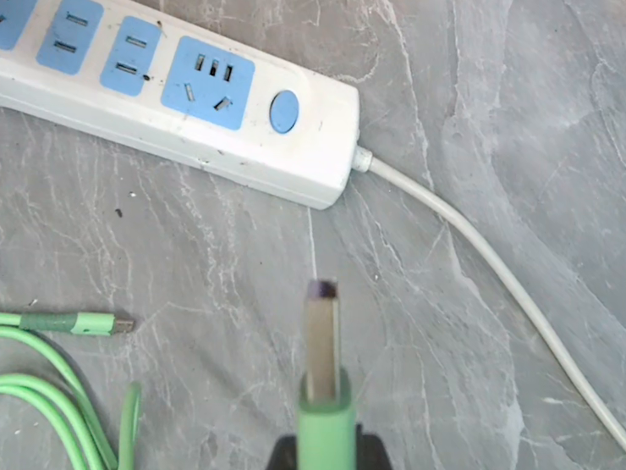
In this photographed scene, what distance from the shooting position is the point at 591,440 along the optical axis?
29.3cm

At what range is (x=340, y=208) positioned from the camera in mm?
276

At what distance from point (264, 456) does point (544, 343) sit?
152 mm

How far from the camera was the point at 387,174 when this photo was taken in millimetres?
278

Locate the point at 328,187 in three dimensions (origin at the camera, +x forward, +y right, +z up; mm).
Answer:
(247, 7, 21)

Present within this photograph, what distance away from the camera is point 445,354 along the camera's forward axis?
0.28 metres

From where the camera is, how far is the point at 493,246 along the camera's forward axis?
0.993 ft

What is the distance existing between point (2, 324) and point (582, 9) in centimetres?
39.2

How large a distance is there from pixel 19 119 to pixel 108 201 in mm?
48

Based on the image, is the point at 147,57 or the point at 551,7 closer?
the point at 147,57

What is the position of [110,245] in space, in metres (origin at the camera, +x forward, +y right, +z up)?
(0.236, -0.082, -0.002)

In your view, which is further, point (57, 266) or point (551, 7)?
point (551, 7)

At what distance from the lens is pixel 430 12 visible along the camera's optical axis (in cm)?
33.1

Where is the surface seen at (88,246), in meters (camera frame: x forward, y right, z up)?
(0.233, -0.089, -0.003)

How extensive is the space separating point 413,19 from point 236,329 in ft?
0.65

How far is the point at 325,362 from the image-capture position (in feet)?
0.26

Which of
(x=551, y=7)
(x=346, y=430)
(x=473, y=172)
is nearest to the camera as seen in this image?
(x=346, y=430)

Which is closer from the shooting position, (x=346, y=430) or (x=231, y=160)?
(x=346, y=430)

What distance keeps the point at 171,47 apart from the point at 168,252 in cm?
8.1

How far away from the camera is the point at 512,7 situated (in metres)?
0.36

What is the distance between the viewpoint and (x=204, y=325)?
0.24 metres

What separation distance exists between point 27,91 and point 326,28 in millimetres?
154

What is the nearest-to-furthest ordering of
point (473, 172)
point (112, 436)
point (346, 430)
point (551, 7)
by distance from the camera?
point (346, 430), point (112, 436), point (473, 172), point (551, 7)
